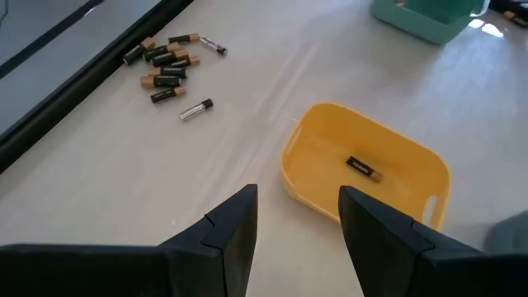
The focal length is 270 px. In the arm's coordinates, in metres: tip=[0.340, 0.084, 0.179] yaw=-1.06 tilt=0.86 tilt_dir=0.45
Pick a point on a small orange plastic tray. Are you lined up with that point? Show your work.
Small orange plastic tray: pixel (336, 134)
Spot straight below the gripper: (264, 257)
Gap right in the image: about 0.081 m
Gap up in the image: about 0.131 m
Image right, in the arm's axes = (cos(yaw), sin(yaw)) = (cos(-1.06), sin(-1.06)) = (0.489, -0.872)
Image up, in the arm's axes = (-sin(yaw), cos(yaw)) = (0.872, 0.489)
Move = gap right * image right + gap up * image up = 0.081 * (0.489, -0.872) + 0.131 * (0.872, 0.489) = (0.154, -0.007) m
Target = tip + move = (0.340, 0.084) + (0.154, -0.007) = (0.494, 0.077) m
Length of the move = sqrt(0.154^2 + (-0.007)^2) = 0.154 m
Lined up (within 0.02 m)? 0.154 >= 0.02, so no
